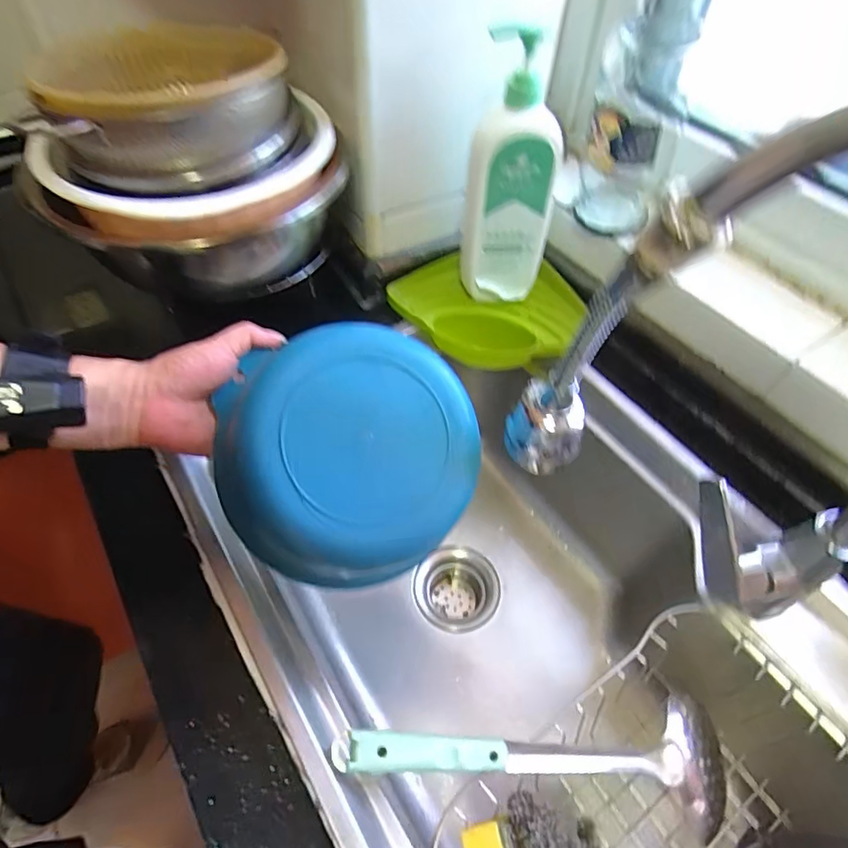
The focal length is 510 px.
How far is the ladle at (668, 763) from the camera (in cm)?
39.1
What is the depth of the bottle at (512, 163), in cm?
55.4
